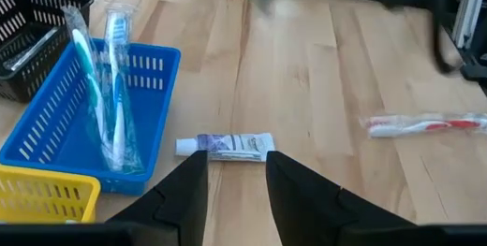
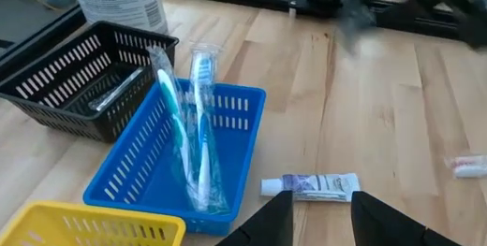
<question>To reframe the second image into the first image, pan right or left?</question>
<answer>right</answer>
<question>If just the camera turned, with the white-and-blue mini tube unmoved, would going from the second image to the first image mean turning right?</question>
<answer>yes</answer>
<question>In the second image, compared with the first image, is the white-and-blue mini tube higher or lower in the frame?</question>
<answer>lower</answer>
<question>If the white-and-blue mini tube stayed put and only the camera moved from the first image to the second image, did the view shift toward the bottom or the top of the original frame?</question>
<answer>the top</answer>
